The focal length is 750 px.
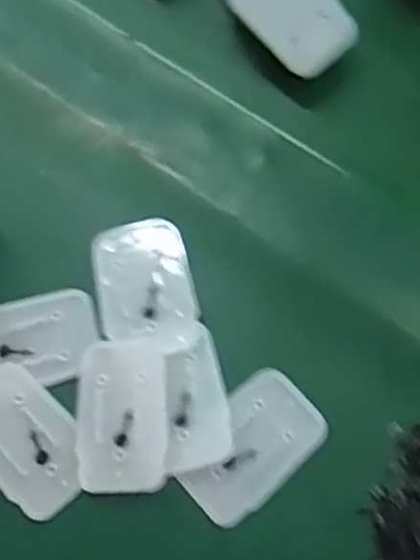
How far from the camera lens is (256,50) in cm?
41.9

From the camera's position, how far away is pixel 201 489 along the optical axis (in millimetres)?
346

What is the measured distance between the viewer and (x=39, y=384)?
1.205ft

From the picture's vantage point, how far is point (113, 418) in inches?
13.84

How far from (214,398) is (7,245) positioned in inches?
5.52

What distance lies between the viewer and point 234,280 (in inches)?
16.08

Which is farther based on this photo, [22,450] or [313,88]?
[313,88]

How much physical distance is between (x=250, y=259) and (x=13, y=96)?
0.502 ft

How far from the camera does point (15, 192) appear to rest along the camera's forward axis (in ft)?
1.33

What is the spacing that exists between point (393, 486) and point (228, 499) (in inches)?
3.04

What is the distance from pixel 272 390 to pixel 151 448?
0.06 meters

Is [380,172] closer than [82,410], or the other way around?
[82,410]

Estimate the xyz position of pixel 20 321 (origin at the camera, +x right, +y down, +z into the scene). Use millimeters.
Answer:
(-93, 21, 376)

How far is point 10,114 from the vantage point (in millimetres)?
408

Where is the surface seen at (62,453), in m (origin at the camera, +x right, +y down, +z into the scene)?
(-0.070, 0.083, 0.361)

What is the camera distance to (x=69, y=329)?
0.37 m

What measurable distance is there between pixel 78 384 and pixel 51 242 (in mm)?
80

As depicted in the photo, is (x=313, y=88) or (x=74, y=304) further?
(x=313, y=88)

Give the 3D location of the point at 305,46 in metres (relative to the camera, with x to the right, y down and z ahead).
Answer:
(0.048, -0.117, 0.378)

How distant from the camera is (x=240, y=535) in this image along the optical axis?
432 mm
